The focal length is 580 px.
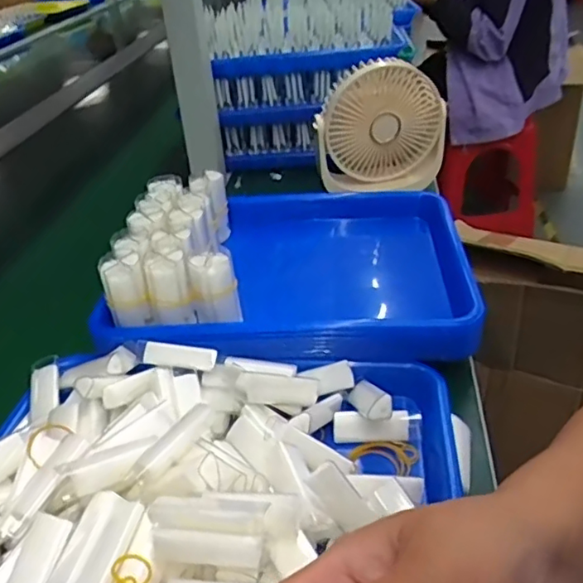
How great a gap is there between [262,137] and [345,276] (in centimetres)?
30.1

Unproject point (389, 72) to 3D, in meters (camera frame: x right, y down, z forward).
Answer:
(0.111, -0.248, 0.659)

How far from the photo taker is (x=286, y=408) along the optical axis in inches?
17.29

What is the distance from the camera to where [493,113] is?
1.676m

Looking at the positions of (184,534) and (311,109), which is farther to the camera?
(311,109)

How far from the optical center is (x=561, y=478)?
250 millimetres

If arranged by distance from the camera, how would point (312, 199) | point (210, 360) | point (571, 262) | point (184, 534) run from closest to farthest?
point (184, 534) < point (210, 360) < point (312, 199) < point (571, 262)

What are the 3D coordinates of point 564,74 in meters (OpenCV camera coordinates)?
(0.895, -0.710, 1.906)

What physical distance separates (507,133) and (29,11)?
1624 millimetres

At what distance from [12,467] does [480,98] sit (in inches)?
62.59

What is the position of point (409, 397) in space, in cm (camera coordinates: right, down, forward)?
(9.3, 8.4, 45.7)

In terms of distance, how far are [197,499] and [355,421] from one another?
148 millimetres

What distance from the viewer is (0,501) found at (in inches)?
14.21

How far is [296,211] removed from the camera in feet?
2.149

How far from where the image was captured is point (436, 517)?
0.209 meters

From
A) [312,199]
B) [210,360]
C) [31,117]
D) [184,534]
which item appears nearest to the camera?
[184,534]

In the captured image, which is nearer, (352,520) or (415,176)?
(352,520)

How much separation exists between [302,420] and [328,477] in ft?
0.252

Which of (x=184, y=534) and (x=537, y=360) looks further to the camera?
(x=537, y=360)

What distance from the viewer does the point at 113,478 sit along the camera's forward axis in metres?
0.350

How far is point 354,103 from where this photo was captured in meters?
0.685

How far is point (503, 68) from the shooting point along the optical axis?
1587 mm

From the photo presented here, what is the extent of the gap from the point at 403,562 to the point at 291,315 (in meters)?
0.488
